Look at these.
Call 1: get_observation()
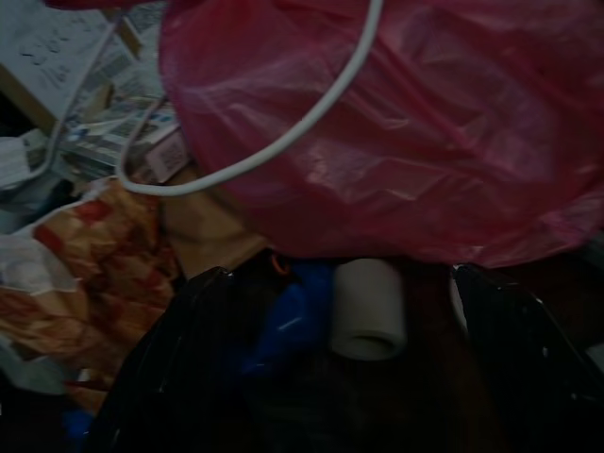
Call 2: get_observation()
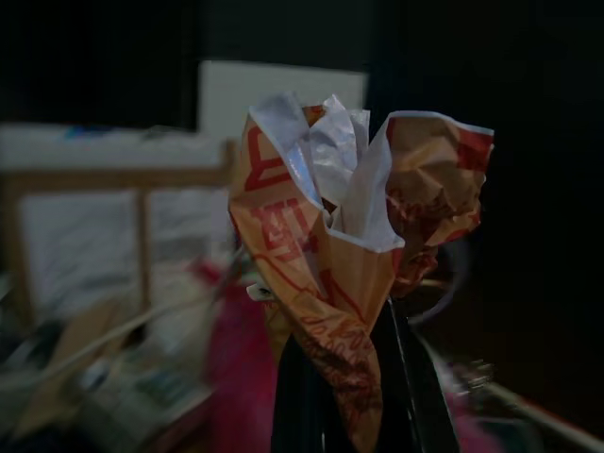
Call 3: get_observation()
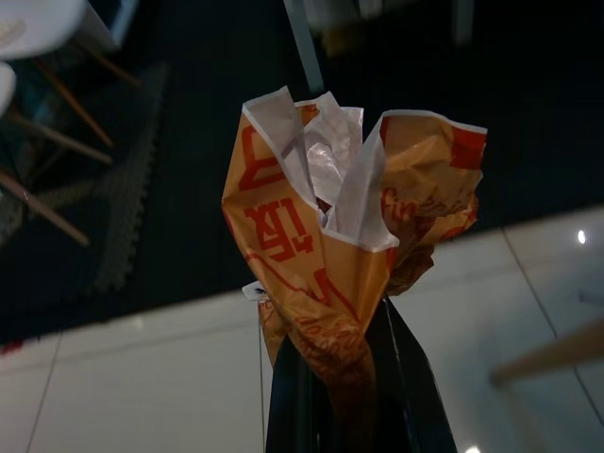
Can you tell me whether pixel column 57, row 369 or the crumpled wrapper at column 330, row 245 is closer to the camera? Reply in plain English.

The crumpled wrapper at column 330, row 245, I think.

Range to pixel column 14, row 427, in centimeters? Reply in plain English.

It's about 90 centimetres away.

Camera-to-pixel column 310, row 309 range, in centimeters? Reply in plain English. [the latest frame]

It's 7 centimetres away.

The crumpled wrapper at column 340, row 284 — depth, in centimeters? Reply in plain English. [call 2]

It's roughly 7 centimetres from the lens.

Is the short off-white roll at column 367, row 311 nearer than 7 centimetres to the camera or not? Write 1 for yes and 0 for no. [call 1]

0

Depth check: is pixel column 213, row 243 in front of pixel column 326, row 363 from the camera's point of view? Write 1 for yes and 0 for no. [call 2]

0

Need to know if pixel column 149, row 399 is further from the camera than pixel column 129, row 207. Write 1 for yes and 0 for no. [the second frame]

0

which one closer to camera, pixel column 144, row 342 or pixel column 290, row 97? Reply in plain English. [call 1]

Pixel column 144, row 342, it seems.

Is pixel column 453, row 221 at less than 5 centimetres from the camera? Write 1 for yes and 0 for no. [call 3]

0

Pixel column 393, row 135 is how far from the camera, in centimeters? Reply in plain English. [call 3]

8 centimetres, roughly.

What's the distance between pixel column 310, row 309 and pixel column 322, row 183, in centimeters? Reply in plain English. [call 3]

Somewhere around 4 centimetres.

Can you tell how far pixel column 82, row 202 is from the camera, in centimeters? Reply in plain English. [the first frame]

Somewhere near 15 centimetres.

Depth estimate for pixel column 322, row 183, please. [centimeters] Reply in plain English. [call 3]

It's about 10 centimetres away.

